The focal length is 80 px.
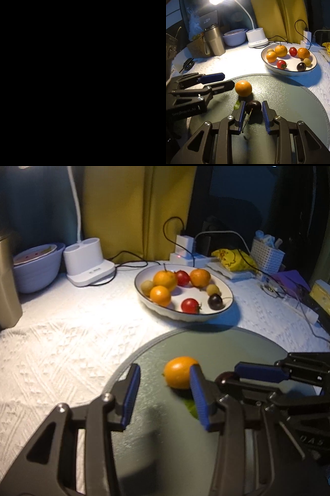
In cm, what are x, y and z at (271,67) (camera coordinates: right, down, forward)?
(5.5, -3.4, 17.8)

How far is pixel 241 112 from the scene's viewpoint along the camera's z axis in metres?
0.091

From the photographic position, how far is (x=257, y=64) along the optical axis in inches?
9.46

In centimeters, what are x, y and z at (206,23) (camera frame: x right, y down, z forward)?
(-28.4, -38.5, 35.6)

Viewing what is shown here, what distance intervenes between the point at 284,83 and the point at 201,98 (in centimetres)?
16.4

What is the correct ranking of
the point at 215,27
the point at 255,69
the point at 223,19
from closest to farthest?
the point at 255,69
the point at 215,27
the point at 223,19

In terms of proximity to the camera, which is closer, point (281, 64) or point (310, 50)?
point (281, 64)

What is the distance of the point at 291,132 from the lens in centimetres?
5.9

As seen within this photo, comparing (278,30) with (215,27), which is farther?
(278,30)

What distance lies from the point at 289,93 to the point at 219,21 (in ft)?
1.803

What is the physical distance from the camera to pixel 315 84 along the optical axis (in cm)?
13.6

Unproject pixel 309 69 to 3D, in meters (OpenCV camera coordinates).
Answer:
(0.167, -0.036, 0.160)

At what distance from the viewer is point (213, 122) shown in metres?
0.136

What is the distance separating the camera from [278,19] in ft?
0.830

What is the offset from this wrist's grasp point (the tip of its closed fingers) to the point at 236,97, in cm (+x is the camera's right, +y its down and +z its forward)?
(-3.7, -0.4, 4.0)

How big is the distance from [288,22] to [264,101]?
366 mm

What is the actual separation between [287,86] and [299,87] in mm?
30

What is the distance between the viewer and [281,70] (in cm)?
15.5

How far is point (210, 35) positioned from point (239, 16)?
24.1 centimetres

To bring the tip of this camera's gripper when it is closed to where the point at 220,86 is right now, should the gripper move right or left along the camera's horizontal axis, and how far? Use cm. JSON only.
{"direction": "left", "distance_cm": 5.4}

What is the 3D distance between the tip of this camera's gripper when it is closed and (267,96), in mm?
37

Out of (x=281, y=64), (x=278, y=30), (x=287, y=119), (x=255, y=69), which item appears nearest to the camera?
(x=287, y=119)

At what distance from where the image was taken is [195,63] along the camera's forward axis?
0.403 meters

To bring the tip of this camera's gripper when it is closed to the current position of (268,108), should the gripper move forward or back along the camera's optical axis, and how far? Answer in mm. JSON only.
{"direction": "back", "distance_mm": 33}

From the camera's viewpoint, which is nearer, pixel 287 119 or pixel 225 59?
pixel 287 119

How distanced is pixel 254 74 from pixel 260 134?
146mm

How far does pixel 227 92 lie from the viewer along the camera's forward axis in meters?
0.183
